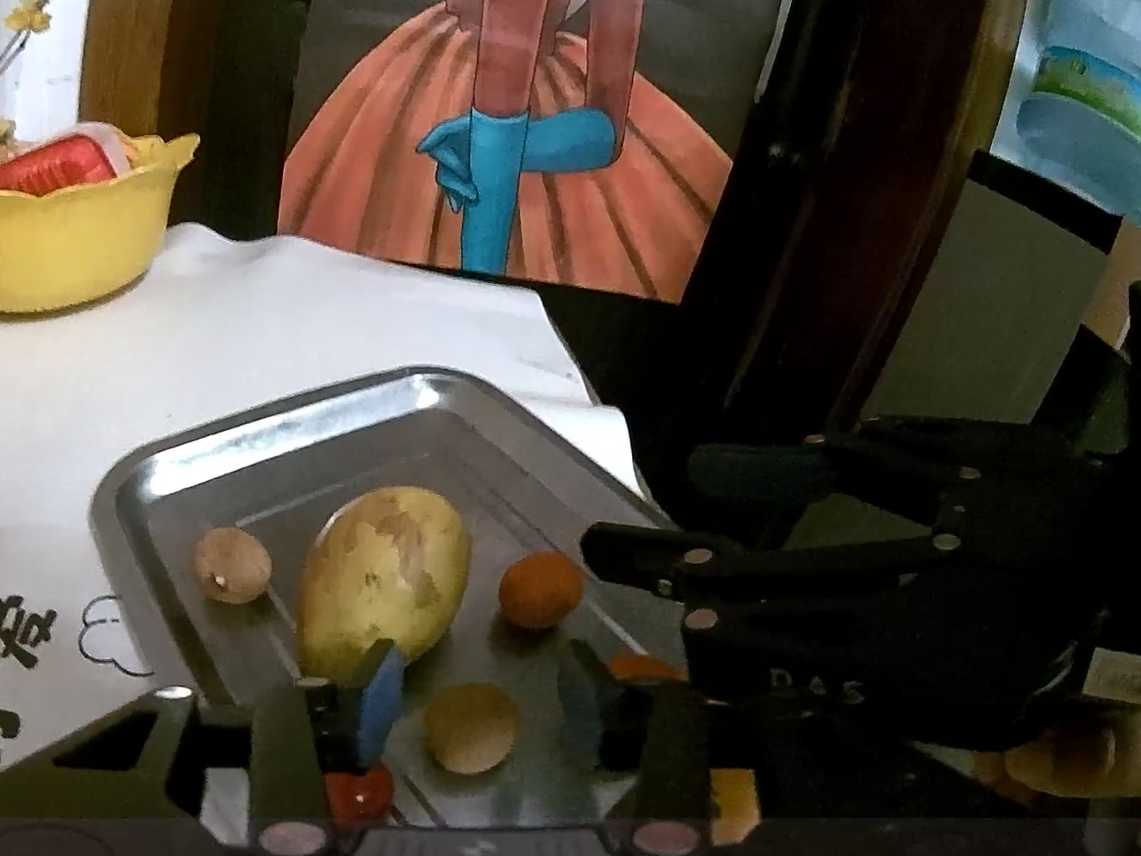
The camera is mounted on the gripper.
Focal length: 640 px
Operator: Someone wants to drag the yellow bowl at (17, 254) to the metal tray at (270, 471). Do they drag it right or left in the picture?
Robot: right
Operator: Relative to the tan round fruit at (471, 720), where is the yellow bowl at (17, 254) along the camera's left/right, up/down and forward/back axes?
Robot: left by 27.7 centimeters, up by 21.4 centimeters and forward by 11.0 centimeters
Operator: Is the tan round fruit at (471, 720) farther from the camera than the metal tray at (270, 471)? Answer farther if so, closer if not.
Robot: closer
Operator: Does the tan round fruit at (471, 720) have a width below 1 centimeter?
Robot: nope
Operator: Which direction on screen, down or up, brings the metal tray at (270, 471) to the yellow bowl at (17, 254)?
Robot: up
